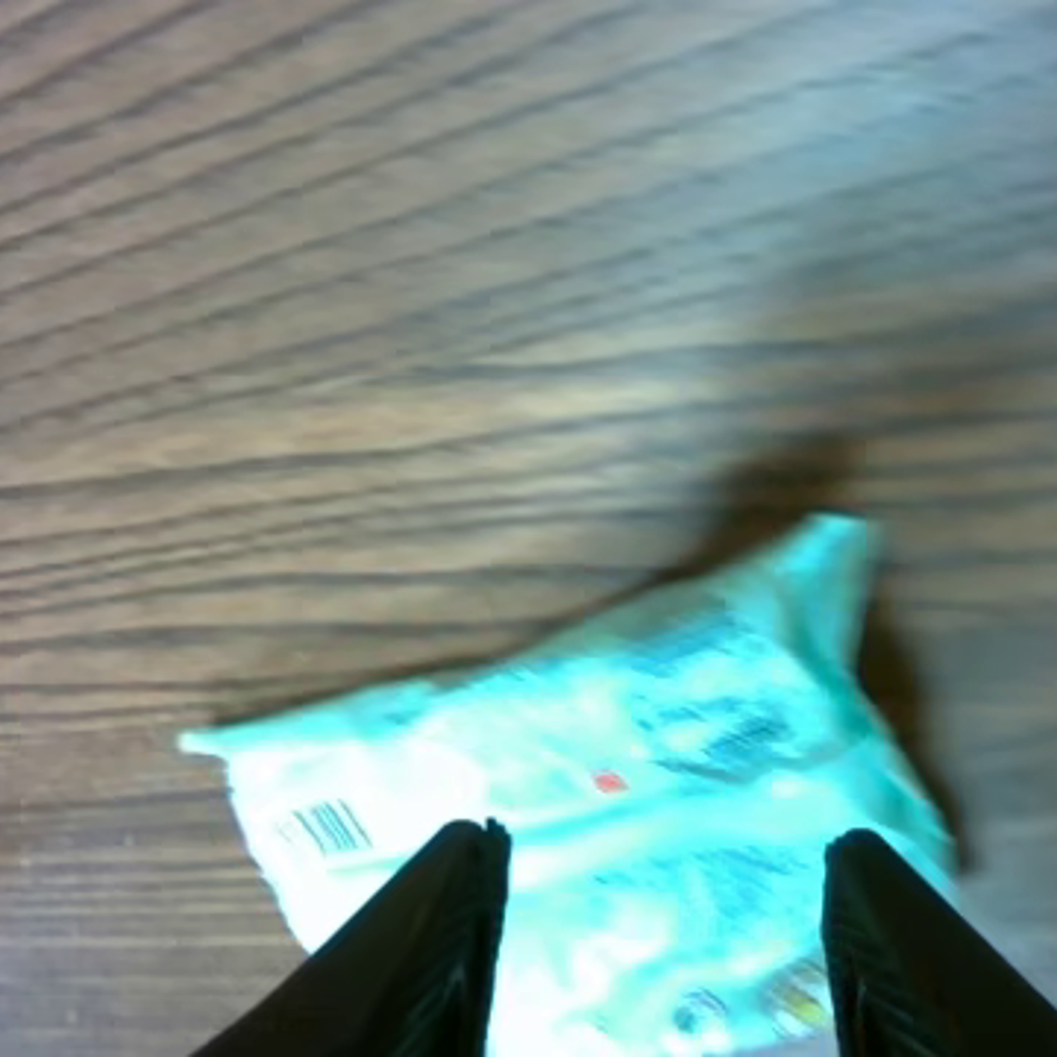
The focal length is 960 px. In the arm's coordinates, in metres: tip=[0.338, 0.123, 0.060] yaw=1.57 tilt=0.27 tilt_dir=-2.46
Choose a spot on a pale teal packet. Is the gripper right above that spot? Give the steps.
Pale teal packet: pixel (673, 750)
Where the gripper would land: (722, 701)
Offset right in the image ≈ -0.007 m
Offset up in the image ≈ -0.009 m
Image right, in the arm's axes = (cos(yaw), sin(yaw)) = (cos(1.57), sin(1.57)) = (0.001, 1.000)
Image up, in the arm's axes = (-sin(yaw), cos(yaw)) = (-1.000, 0.001)
Move = offset right × image right + offset up × image up = -0.007 × (0.001, 1.000) + (-0.009) × (-1.000, 0.001) = (0.009, -0.007) m
New position = tip + move = (0.338, 0.123) + (0.009, -0.007) = (0.347, 0.116) m
Distance to move = √(0.009² + (-0.007)²) = 0.011 m
Lined up (within 0.02 m)? 0.011 < 0.02, so yes
